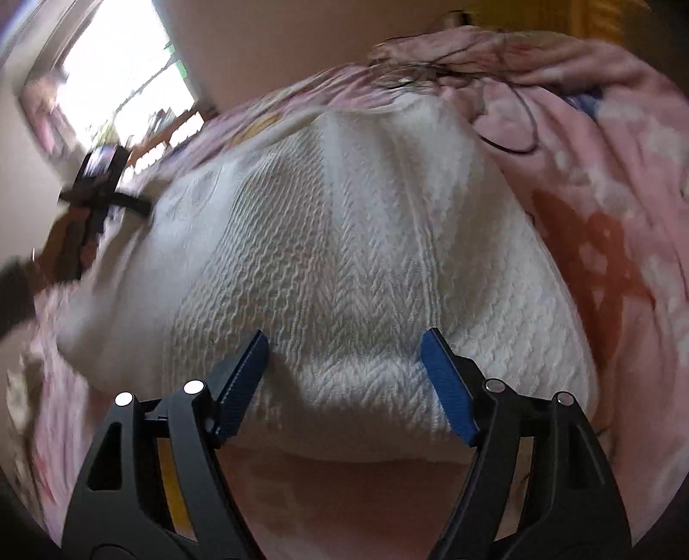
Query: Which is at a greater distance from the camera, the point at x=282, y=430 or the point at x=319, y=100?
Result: The point at x=319, y=100.
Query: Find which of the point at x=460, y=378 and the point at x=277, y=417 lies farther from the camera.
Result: The point at x=277, y=417.
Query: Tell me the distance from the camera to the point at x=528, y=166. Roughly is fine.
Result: 226 mm.
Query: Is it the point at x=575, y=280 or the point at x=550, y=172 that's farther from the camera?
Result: The point at x=550, y=172.
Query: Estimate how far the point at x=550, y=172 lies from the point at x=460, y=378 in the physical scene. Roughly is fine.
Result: 271 mm.
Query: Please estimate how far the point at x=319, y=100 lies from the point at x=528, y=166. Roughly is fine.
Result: 445 mm.
